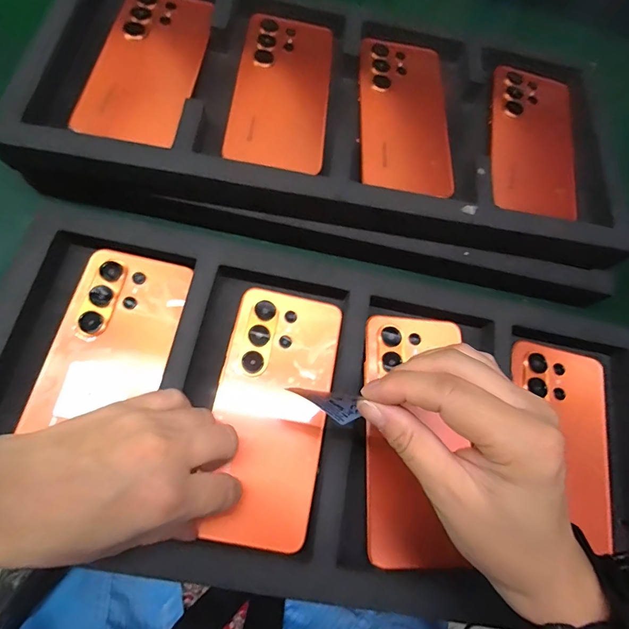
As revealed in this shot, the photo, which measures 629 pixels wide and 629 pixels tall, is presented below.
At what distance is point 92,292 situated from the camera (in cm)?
27.7

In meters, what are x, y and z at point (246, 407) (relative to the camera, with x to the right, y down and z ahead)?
(-0.047, 0.065, 0.270)

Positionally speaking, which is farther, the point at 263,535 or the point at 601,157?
the point at 601,157

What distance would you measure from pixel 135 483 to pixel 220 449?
49mm

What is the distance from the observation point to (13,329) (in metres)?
0.255

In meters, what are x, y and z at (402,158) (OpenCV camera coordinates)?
(0.073, -0.129, 0.321)

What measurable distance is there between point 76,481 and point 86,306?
5.56 inches

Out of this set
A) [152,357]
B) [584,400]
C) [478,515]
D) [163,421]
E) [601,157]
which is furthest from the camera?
[601,157]

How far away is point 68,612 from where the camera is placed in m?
0.327

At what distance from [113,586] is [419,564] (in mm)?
277

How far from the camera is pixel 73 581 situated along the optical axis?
14.18 inches

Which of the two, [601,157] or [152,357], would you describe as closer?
[152,357]

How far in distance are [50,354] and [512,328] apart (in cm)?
33.7

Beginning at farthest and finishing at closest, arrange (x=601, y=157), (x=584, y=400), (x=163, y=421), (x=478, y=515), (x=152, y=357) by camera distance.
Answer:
(x=601, y=157)
(x=584, y=400)
(x=152, y=357)
(x=163, y=421)
(x=478, y=515)

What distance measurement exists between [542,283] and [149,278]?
1.059ft

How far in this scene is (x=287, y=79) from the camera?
33.5 cm

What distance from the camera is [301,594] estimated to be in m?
0.231

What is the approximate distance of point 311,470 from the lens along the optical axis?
0.264m

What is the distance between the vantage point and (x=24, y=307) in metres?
0.262

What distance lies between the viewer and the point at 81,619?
317 millimetres

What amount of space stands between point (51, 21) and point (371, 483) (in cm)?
42.0

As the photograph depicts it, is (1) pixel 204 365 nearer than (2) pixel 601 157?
Yes

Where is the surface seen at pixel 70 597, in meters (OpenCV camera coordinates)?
(-0.215, 0.250, 0.343)
